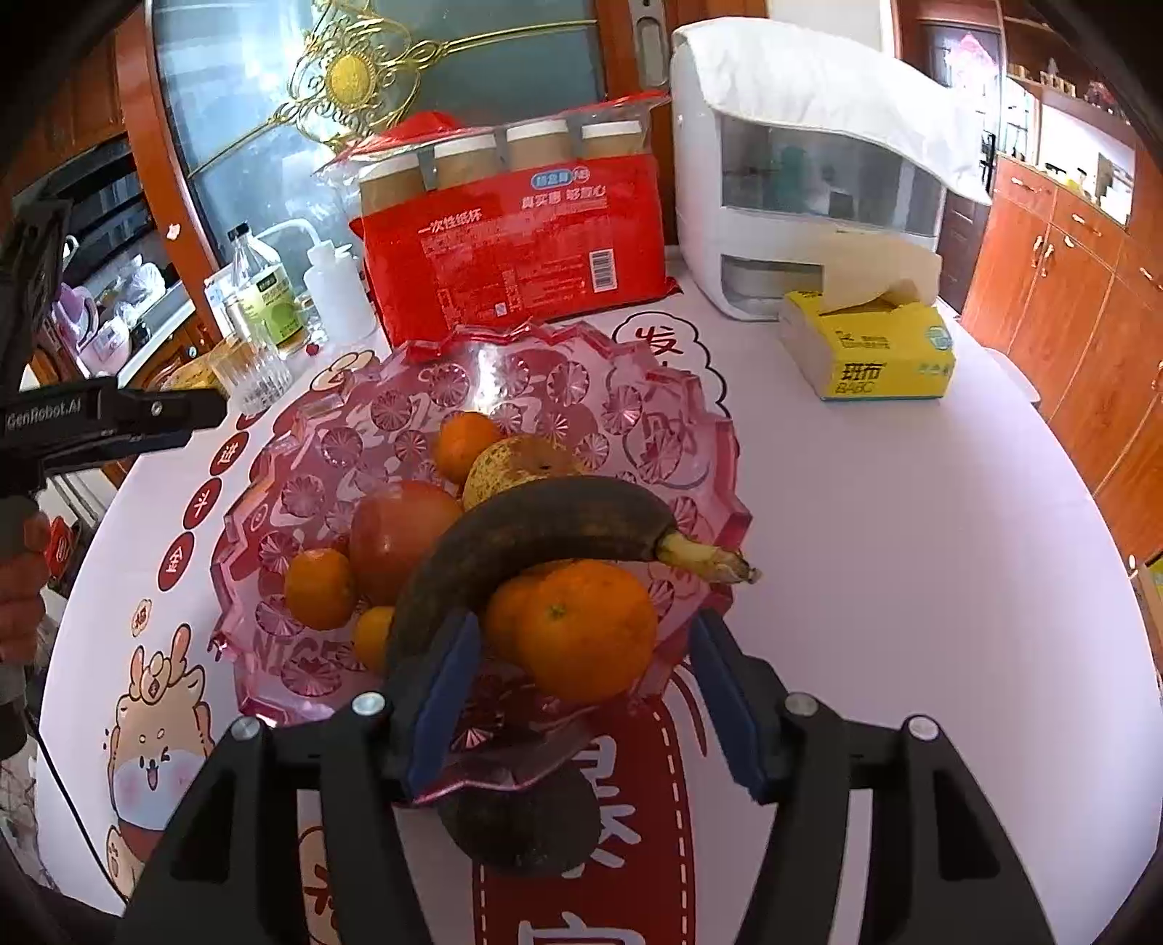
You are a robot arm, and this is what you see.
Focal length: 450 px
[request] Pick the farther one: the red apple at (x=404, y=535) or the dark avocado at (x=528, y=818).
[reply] red apple
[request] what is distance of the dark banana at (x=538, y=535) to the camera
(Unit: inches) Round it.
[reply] 6
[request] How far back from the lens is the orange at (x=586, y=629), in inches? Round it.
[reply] 5
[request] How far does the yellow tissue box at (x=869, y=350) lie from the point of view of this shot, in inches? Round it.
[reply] 10
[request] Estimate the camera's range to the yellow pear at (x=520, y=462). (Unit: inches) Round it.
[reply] 8
